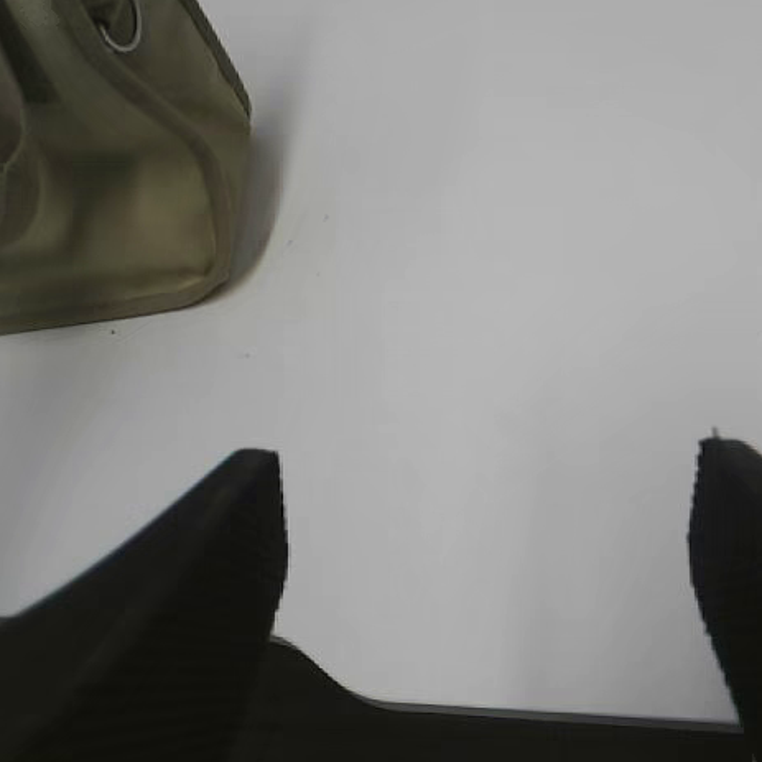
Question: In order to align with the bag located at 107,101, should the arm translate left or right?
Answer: I'm going with left.

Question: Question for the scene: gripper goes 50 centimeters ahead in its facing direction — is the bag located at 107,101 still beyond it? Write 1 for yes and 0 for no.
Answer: 0

